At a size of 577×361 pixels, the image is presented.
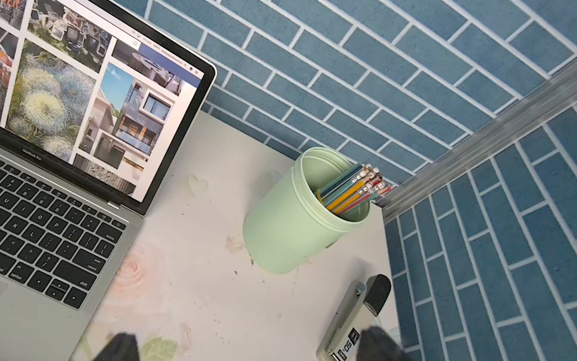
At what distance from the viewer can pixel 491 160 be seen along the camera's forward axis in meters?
0.618

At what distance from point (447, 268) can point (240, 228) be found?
36.9 centimetres

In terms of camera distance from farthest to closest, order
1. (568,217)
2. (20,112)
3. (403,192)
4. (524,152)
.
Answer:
(403,192)
(524,152)
(568,217)
(20,112)

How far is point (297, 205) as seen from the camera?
39.7cm

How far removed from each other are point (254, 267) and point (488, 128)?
46.3 centimetres

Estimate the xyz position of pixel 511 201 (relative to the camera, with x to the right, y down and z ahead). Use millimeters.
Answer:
(342, 28, 564)

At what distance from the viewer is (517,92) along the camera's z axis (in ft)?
1.867

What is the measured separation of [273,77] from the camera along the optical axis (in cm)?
54.8

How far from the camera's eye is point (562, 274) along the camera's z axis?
0.478 m

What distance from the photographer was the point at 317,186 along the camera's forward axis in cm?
47.9

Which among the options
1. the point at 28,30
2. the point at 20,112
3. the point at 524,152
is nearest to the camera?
the point at 28,30

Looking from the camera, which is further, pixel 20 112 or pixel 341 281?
pixel 341 281

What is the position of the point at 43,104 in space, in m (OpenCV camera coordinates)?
(-0.280, -0.080, 0.324)

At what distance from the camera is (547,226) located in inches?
20.12

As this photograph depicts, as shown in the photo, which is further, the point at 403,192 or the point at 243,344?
the point at 403,192

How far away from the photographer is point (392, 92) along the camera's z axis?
56.9cm

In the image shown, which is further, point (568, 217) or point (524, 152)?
point (524, 152)

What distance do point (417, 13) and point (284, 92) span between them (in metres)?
0.225

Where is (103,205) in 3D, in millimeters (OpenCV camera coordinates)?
(-235, 31, 378)

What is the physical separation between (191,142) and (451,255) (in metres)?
0.486

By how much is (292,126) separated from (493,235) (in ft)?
1.190

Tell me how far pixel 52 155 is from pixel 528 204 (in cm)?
67.2

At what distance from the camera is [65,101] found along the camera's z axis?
324 mm
